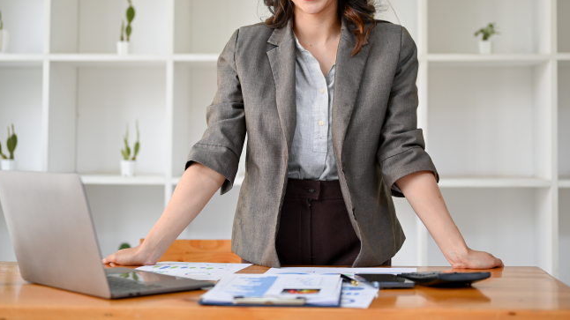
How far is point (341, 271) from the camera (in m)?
1.146
